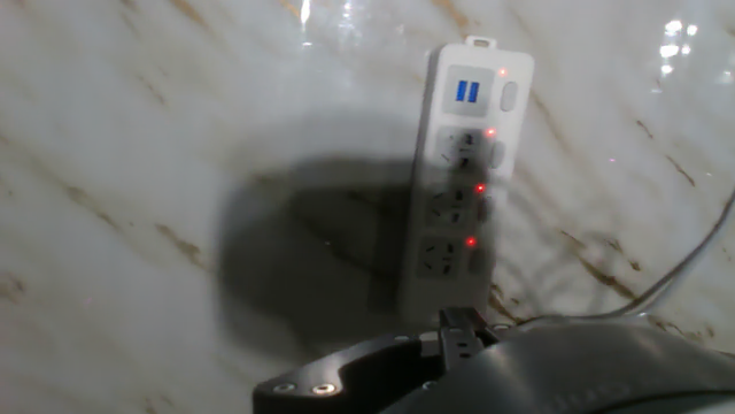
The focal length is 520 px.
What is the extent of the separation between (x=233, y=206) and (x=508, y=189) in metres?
0.212

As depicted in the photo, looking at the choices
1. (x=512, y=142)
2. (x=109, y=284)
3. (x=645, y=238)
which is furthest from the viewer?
(x=645, y=238)

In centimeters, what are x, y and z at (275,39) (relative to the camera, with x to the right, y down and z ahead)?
(-7.3, -12.3, 38.0)

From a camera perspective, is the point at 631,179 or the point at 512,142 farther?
the point at 631,179

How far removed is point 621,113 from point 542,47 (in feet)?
0.282

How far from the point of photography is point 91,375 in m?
0.426

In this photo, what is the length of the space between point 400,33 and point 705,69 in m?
0.247

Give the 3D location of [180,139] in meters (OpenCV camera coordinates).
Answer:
(-0.145, -0.052, 0.390)

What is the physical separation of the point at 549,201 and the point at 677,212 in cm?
11.4

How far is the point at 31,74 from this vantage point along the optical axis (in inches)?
14.57

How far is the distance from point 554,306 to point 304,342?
0.219m

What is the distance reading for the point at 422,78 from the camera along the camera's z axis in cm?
39.6

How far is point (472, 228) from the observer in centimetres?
39.8

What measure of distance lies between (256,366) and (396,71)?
268mm

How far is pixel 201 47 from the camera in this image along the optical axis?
0.376 m

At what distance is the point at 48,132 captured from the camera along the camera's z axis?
381mm

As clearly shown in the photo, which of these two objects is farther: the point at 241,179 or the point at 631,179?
the point at 631,179

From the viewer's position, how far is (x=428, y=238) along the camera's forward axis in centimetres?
39.7

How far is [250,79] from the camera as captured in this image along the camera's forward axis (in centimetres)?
38.5

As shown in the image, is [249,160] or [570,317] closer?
[249,160]

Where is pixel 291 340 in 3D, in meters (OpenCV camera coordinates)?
(-0.071, 0.111, 0.438)

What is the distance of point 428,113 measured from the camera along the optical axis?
37.9 centimetres

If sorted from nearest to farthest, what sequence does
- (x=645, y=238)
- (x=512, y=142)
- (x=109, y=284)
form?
1. (x=512, y=142)
2. (x=109, y=284)
3. (x=645, y=238)
